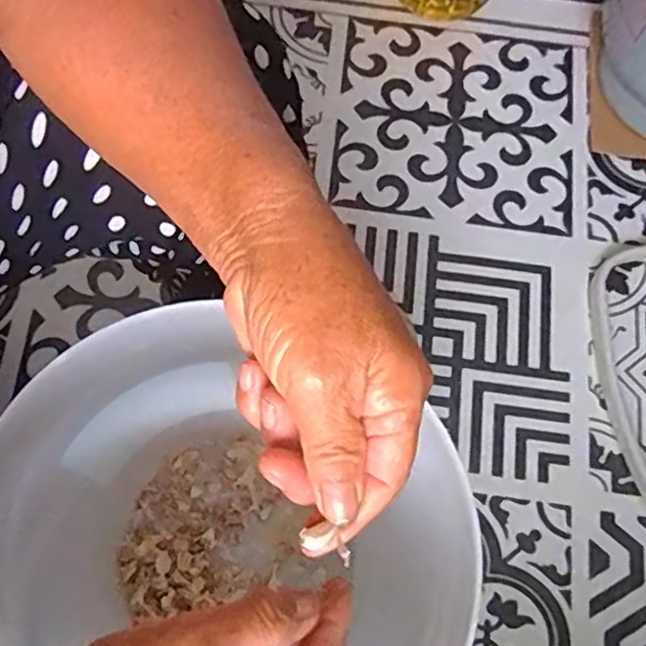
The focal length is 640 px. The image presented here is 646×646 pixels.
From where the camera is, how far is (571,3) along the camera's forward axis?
3.337 feet

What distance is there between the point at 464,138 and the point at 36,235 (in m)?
0.654

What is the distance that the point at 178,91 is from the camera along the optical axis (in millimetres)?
263

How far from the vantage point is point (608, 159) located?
92.1cm

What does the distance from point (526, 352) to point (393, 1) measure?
21.87 inches

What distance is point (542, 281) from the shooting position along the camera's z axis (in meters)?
0.847

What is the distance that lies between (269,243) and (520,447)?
61.5 cm

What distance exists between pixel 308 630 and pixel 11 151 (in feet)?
1.015

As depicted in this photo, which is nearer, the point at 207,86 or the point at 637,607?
the point at 207,86

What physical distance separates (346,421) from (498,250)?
26.75 inches

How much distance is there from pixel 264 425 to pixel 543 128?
2.649ft

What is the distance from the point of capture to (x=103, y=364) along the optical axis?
40.3 centimetres

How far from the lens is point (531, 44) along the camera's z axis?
0.978 meters

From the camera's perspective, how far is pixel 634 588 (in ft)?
2.354

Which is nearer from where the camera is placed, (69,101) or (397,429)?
(397,429)

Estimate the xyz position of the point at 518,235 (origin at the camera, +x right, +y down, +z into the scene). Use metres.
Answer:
(0.251, -0.108, 0.867)

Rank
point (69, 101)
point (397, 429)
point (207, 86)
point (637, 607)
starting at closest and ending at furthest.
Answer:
point (397, 429) → point (207, 86) → point (69, 101) → point (637, 607)

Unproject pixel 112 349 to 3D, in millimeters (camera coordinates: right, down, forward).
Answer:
(-135, 19, 397)

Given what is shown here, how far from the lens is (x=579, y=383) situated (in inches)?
31.47

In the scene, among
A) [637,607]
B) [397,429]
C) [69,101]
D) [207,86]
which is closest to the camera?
[397,429]

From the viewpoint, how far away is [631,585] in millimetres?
718

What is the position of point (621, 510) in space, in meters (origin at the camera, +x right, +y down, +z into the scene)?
(0.343, 0.222, 0.749)
